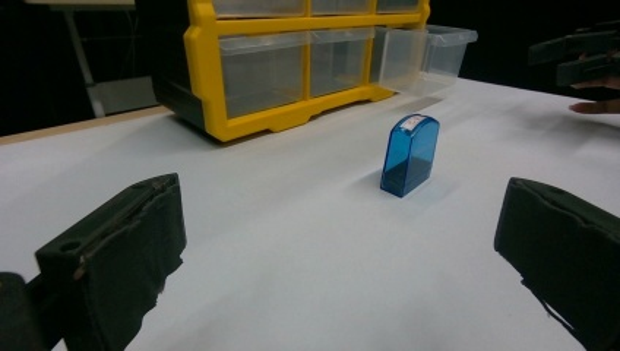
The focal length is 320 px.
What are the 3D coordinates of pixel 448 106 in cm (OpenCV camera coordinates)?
(21.0, -10.7, 48.2)

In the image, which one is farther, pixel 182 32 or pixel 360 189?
pixel 182 32

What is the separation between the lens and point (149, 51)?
37.2 centimetres

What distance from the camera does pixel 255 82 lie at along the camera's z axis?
345 millimetres

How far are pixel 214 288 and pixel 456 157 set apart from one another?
0.878 feet

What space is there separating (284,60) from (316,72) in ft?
0.182

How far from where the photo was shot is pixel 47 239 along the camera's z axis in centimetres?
20.8

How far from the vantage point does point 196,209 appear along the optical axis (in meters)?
0.240

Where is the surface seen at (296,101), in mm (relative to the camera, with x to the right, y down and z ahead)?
(-18, -93, 396)

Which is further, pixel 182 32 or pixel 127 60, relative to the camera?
pixel 127 60

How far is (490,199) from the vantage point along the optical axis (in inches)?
10.26

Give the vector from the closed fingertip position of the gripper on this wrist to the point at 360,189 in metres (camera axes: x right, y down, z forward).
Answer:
(0.033, 0.004, 0.156)

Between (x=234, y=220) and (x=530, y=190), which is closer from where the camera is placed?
(x=530, y=190)

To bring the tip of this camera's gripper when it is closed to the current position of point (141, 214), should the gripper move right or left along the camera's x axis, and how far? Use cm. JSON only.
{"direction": "left", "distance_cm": 4.8}

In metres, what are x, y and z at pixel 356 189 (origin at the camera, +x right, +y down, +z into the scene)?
(0.039, 0.011, 0.269)

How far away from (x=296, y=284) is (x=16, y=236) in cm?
19.1

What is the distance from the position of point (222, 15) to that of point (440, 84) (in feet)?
1.034

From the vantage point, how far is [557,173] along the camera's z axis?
0.988ft

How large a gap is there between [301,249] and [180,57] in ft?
0.765

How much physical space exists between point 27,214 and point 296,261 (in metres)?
0.203

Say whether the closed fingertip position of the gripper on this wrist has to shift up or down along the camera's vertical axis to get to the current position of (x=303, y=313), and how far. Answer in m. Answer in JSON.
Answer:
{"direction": "down", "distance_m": 0.064}

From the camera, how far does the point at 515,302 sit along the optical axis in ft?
0.567

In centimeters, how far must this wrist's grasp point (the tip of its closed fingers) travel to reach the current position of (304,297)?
8.5

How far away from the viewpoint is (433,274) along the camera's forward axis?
0.190 meters

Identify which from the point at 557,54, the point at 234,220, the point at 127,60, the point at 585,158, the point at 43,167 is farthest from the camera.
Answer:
the point at 127,60

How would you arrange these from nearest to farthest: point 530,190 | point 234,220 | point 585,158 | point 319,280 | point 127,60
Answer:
point 530,190
point 319,280
point 234,220
point 585,158
point 127,60

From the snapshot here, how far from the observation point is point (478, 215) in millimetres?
242
